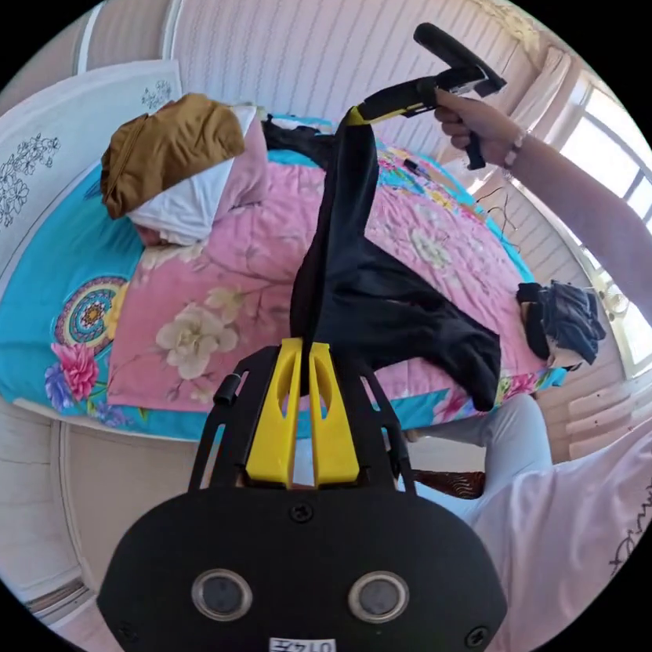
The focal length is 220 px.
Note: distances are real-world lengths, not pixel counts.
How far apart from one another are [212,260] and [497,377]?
2.566 feet

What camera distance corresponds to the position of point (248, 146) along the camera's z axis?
0.413 metres

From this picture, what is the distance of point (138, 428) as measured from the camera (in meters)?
0.287

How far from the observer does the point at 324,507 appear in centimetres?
4.5

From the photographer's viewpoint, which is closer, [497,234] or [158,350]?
[158,350]

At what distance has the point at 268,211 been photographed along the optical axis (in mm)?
554

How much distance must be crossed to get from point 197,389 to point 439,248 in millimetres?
857

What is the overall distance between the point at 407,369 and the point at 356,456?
0.416 meters

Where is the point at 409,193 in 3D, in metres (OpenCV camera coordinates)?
(0.414, -0.644, 0.935)

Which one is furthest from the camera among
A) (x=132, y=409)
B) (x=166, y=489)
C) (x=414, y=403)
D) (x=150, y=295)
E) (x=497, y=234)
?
(x=497, y=234)

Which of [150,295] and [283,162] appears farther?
[283,162]

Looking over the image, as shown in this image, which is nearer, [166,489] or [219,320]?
[219,320]

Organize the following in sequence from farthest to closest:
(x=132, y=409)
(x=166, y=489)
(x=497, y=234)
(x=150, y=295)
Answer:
(x=497, y=234), (x=166, y=489), (x=150, y=295), (x=132, y=409)

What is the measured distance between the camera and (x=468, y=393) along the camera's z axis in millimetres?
503

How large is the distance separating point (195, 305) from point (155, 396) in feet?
0.574

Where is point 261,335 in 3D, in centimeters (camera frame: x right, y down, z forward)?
(-11.3, 1.5, 37.6)

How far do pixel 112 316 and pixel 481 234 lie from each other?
1.571 metres

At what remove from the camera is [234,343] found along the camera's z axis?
353 mm

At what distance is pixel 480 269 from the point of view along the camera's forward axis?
0.788 metres

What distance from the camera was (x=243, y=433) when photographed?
66 mm

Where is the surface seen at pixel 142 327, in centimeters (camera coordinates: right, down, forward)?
(-32.8, -0.3, 31.1)

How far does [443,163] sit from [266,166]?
2147mm

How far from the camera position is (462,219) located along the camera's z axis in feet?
3.410
